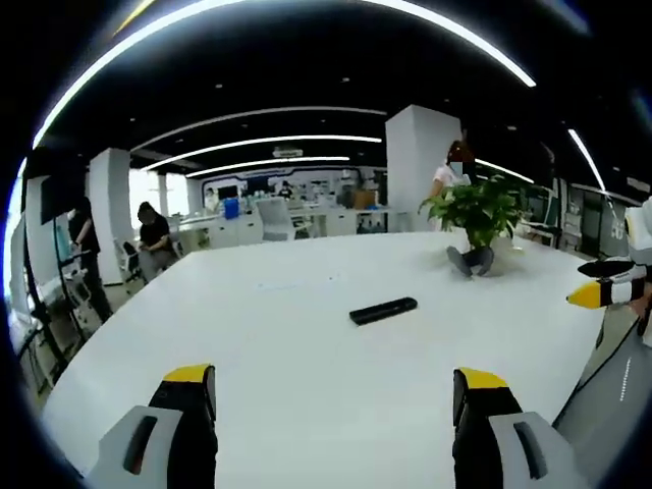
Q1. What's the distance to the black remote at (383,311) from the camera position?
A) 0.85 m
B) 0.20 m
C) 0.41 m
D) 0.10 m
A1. C

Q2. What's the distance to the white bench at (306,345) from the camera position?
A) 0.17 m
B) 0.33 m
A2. B

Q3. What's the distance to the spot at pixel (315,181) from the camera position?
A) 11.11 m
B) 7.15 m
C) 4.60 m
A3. C

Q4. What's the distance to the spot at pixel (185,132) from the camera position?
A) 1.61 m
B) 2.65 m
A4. B

